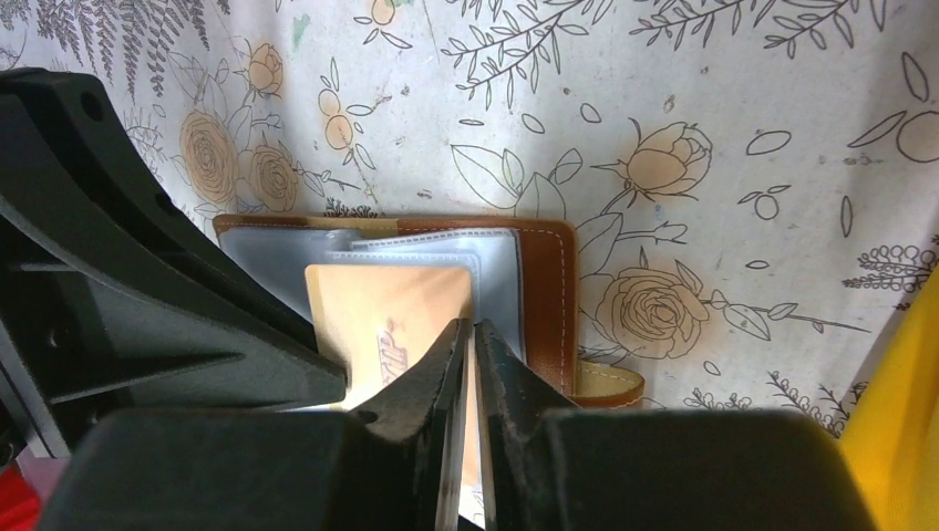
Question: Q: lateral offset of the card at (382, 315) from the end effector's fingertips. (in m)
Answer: left: 0.030 meters

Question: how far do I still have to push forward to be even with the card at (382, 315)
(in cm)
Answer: about 1.0 centimeters

